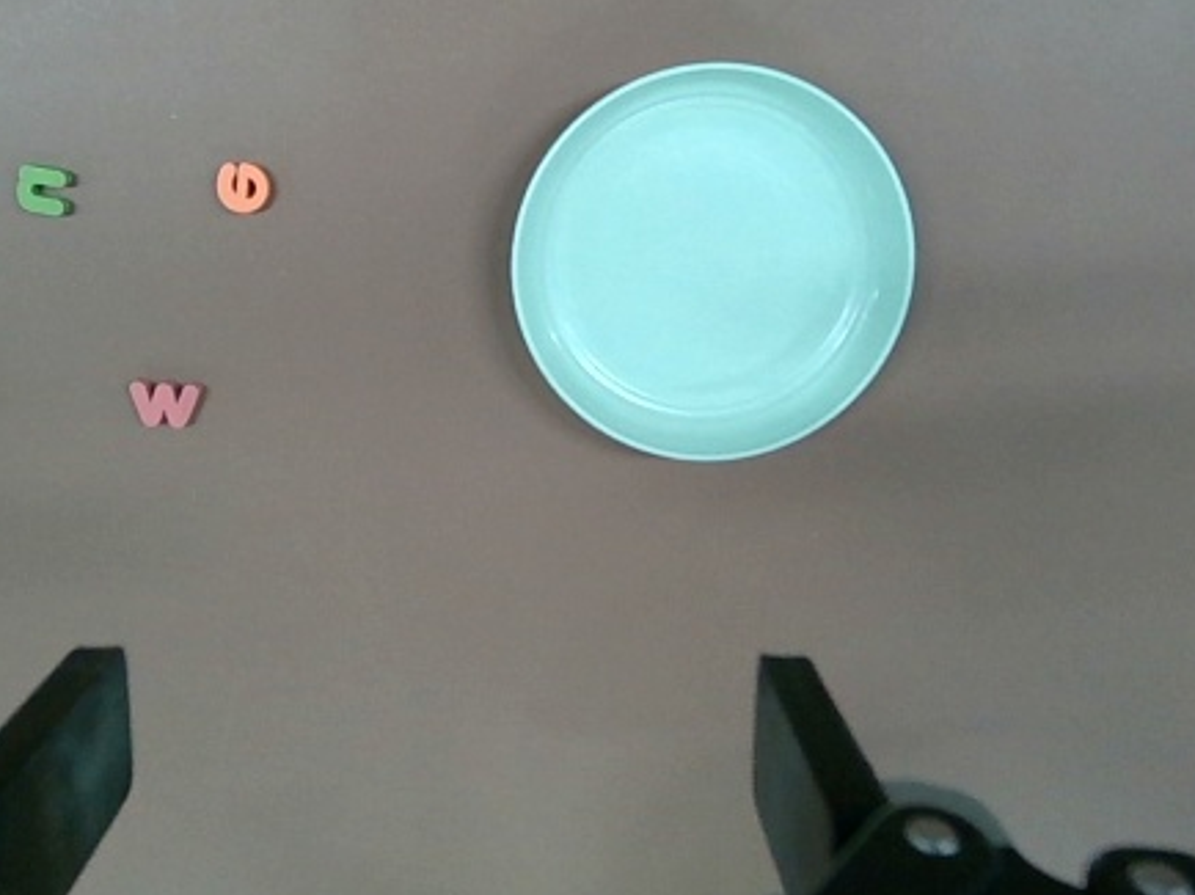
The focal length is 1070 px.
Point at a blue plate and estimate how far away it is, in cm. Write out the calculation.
Position in the image: (714, 229)
Opposite edges: (513, 261), (912, 261)
Size in pixels = 912 − 513 = 399 px
Physical size ≈ 19.6 cm
Distance = focal length × physical size ÷ size in pixels = 1070 × 19.6 ÷ 399 = 52.6 cm
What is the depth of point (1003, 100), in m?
0.532
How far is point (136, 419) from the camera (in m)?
0.562
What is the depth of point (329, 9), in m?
0.524
